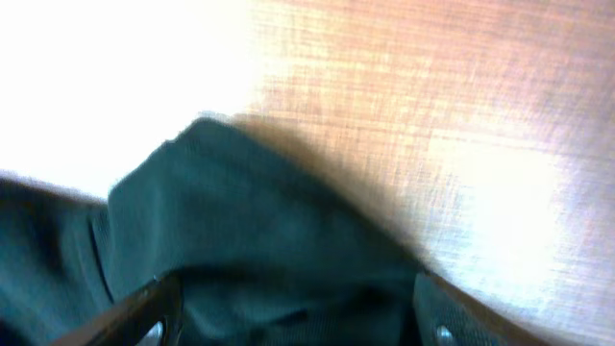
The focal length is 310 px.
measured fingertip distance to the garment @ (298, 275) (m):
0.029
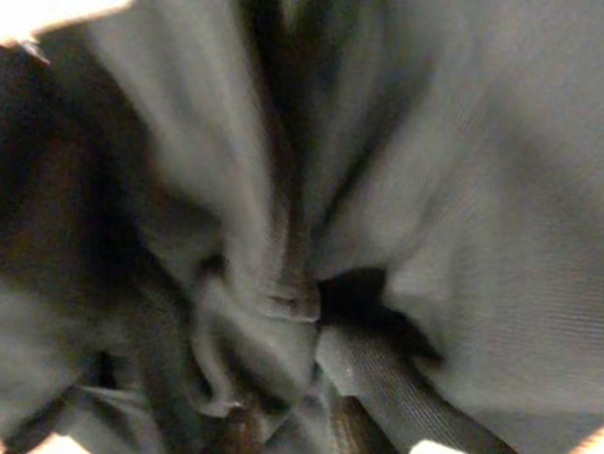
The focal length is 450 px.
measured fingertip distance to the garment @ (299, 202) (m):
0.056
